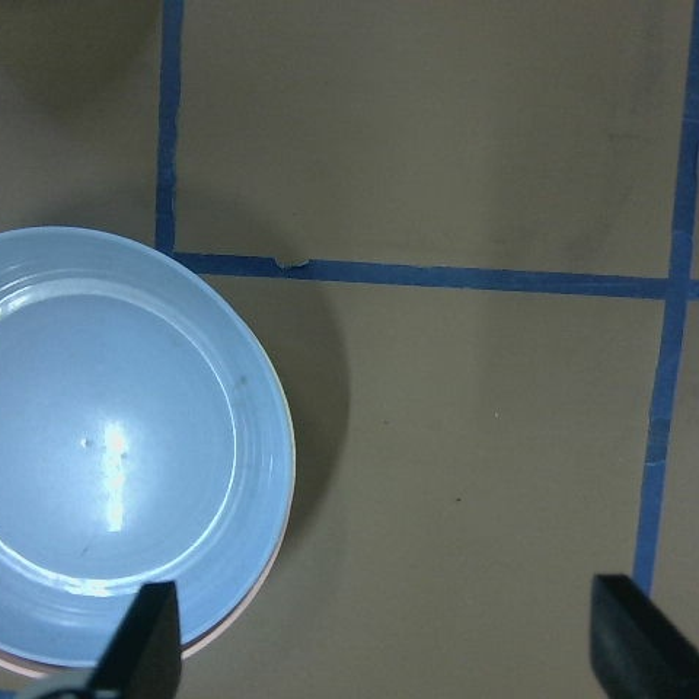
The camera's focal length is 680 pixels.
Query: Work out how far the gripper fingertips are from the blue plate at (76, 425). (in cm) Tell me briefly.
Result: Approximately 22.5cm.
